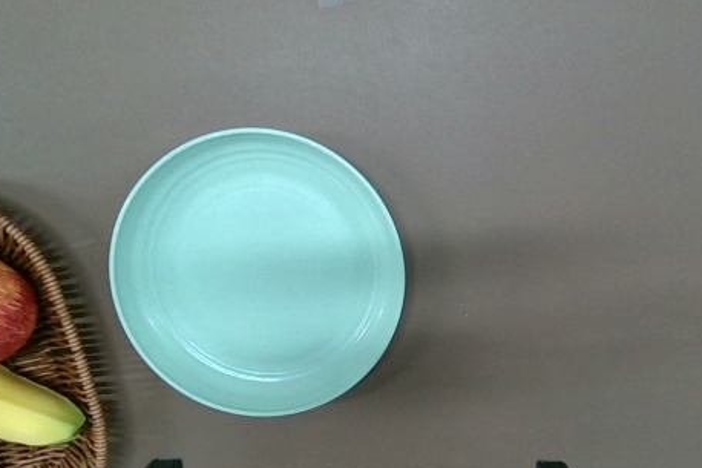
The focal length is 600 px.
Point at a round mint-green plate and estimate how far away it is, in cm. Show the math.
Location: (256, 264)
Edges: (109, 272), (403, 272)
Size in the image = 403 - 109 = 294 px
Physical size ≈ 19.6 cm
Depth = focal length * physical size / size in the image = 600 * 19.6 / 294 = 40.0 cm
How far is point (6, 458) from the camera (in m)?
0.440
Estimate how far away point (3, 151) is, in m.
0.405
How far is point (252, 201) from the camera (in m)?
0.407
